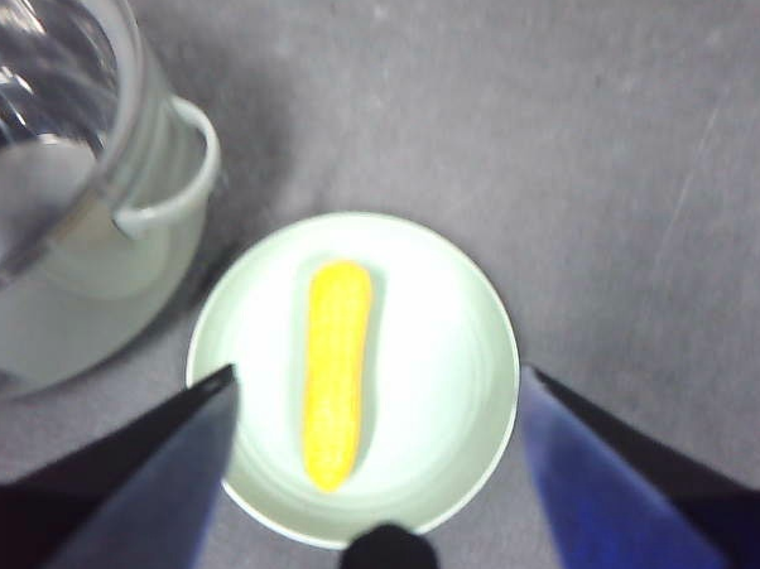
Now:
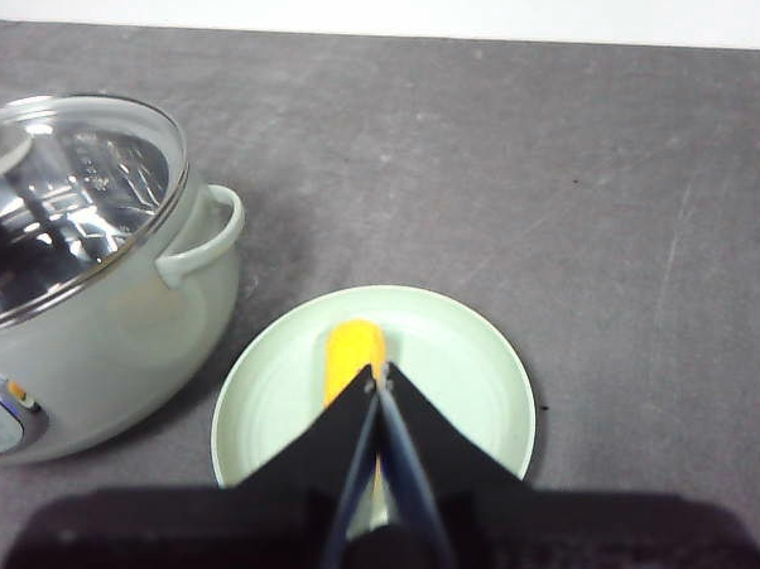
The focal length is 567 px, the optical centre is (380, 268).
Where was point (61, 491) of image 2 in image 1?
[26, 421]
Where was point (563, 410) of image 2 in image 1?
[543, 371]
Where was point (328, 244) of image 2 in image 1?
[309, 136]
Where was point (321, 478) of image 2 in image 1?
on the gripper
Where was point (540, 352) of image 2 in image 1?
[530, 303]
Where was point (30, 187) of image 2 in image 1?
out of view
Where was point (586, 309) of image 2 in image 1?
[583, 257]
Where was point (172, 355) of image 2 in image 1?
[138, 305]
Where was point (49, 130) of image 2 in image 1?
out of view
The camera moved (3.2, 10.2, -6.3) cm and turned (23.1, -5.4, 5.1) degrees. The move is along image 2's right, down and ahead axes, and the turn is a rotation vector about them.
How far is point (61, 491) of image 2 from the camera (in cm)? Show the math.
Match in image 1: (26, 421)
Lens distortion: small
Corrected for the turn = (26, 421) rotated by (-23.1, 5.4, -5.1) degrees = (54, 732)
Parallax in y = 732 - 491 = 241 px
Pixels from centre = 732 - 268 = 464 px
Depth = (focal length × move down - pixels from centre × move ahead) / parallax = (567 × 10.2 - 464 × (-6.3)) / 241 = (5783.4 - (-2923.2)) / 241 = 8706.6 / 241 = 36.1 cm
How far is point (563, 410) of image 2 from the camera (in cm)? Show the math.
Match in image 1: (543, 371)
Lens distortion: small
Corrected for the turn = (543, 371) rotated by (-23.1, 5.4, -5.1) degrees = (660, 629)
Parallax in y = 629 - 410 = 219 px
Pixels from centre = 629 - 268 = 361 px
Depth = (focal length × move down - pixels from centre × move ahead) / parallax = (567 × 10.2 - 361 × (-6.3)) / 219 = (5783.4 - (-2274.3)) / 219 = 8057.7 / 219 = 36.8 cm
